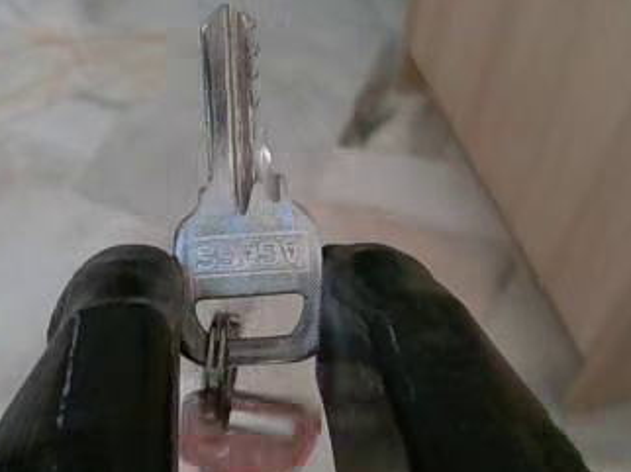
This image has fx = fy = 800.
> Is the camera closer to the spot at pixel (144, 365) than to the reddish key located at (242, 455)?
yes
